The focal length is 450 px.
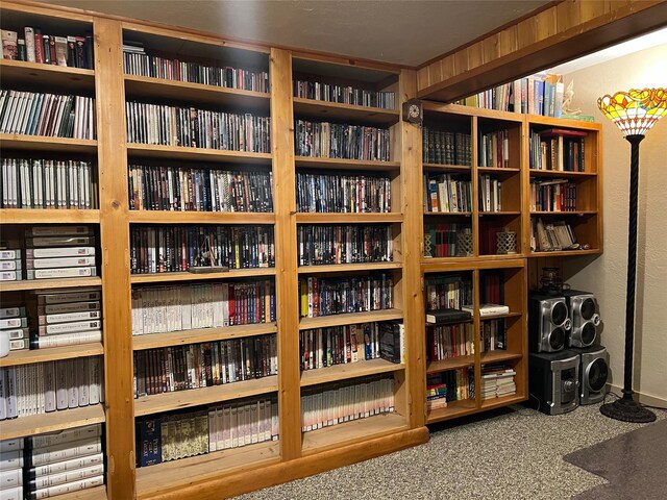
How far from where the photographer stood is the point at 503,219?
3424 mm

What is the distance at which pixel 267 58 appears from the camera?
2.47 metres

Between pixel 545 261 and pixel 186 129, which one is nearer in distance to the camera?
pixel 186 129

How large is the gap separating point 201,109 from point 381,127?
114 cm

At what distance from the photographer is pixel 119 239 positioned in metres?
2.06

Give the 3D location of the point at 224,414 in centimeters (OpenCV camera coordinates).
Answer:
(-60, 90, 249)

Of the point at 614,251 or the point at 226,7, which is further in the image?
the point at 614,251

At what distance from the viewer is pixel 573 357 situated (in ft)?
10.9

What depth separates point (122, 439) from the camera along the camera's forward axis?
208cm

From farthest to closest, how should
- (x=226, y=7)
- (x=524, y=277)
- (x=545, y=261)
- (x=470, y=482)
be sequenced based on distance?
(x=545, y=261) > (x=524, y=277) > (x=470, y=482) > (x=226, y=7)

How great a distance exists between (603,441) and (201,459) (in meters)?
2.40

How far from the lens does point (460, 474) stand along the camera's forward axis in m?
2.45

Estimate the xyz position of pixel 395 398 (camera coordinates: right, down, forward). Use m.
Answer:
(0.40, 0.97, 2.96)

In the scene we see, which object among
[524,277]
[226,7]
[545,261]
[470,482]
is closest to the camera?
[226,7]

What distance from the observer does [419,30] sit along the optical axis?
86.8 inches

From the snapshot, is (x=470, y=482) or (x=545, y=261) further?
(x=545, y=261)

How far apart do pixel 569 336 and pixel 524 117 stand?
1689mm

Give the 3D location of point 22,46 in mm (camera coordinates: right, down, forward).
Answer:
(-1352, -885, 1972)

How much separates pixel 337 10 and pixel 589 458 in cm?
272

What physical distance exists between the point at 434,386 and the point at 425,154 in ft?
5.10

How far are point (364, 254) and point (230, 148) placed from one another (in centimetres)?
102

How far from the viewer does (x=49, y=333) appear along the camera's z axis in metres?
2.10

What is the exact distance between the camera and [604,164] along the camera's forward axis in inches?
144
